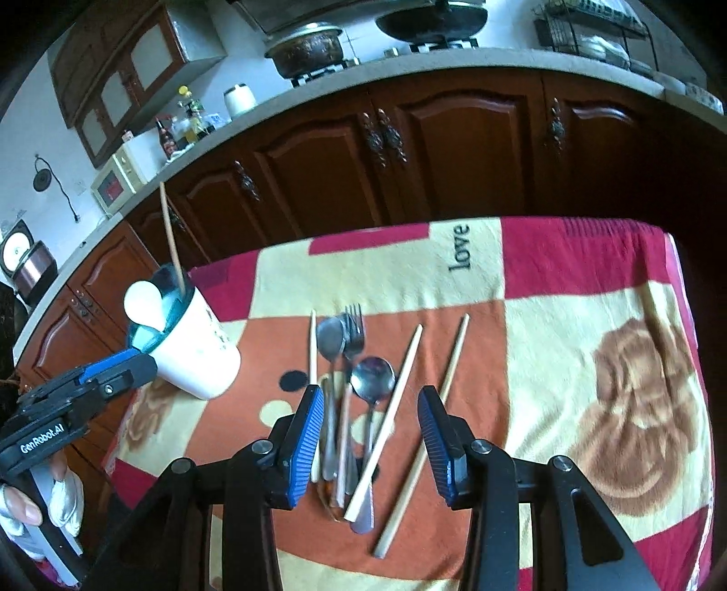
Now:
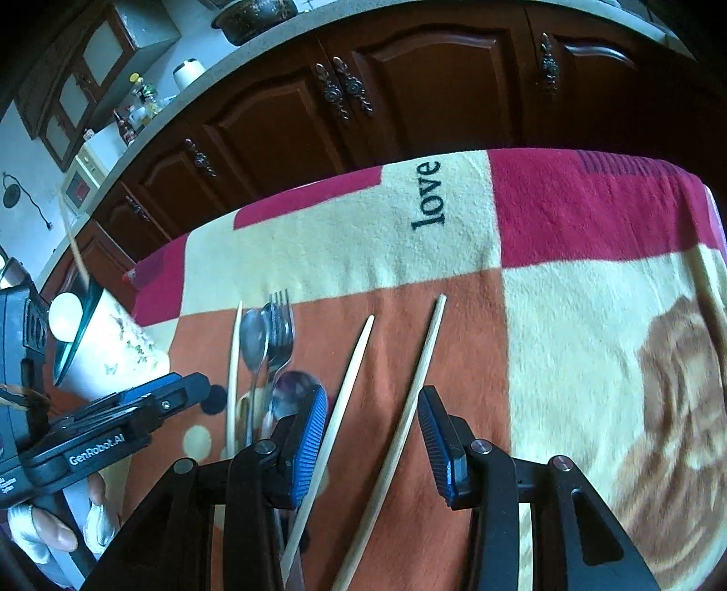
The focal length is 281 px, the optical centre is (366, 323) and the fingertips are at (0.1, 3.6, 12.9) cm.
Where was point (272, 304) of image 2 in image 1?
[347, 314]
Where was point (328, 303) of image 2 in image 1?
[389, 316]
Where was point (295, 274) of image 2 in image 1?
[361, 294]
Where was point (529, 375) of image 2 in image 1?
[520, 363]
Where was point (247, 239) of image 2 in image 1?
[320, 264]
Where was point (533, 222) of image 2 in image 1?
[526, 270]
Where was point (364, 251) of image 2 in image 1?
[415, 283]
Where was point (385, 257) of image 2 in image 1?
[430, 288]
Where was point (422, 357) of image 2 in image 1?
[454, 352]
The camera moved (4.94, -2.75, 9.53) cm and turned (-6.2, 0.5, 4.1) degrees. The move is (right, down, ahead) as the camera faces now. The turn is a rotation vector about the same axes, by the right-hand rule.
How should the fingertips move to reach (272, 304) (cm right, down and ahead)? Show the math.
In image 1: (347, 314)
Lens distortion: small
Without the rotation = (347, 314) rotated by (6.2, -0.5, -4.1) degrees = (343, 285)
Parallax in x = 343 - 272 = 71 px
Pixels from centre = 343 - 366 = -23 px
Depth = (focal length × move right - pixels from centre × move ahead) / parallax = (281 × 4.94 - (-23) × 9.53) / 71 = (1388.14 - (-219.19)) / 71 = 1607.33 / 71 = 22.6 cm
Right of the camera ≈ -7.8 cm
Down from the camera ≈ -1.6 cm
From the fingertips = (right, down, depth) - fingertips = (-7.8, -1.6, 22.6) - (0.1, 3.6, 12.9) = (-7.9, -5.2, 9.7) cm
Would the fingertips close on that exact spot? no
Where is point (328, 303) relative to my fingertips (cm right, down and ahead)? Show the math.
In image 1: (389, 316)
Lens distortion: small
Without the rotation = (389, 316) rotated by (6.2, -0.5, -4.1) degrees = (385, 284)
Parallax in x = 385 - 328 = 57 px
Pixels from centre = 385 - 366 = 19 px
Depth = (focal length × move right - pixels from centre × move ahead) / parallax = (281 × 4.94 - 19 × 9.53) / 57 = (1388.14 - 181.07) / 57 = 1207.07 / 57 = 21.2 cm
Right of the camera = (x - centre x) × depth / focal length = (328 - 366) × 21.2 / 281 = -2.9 cm
Down from the camera = (y - centre y) × depth / focal length = (303 - 323) × 21.2 / 281 = -1.5 cm
From the fingertips = (right, down, depth) - fingertips = (-2.9, -1.5, 21.2) - (0.1, 3.6, 12.9) = (-3.0, -5.1, 8.3) cm
Would the fingertips close on that exact spot? no
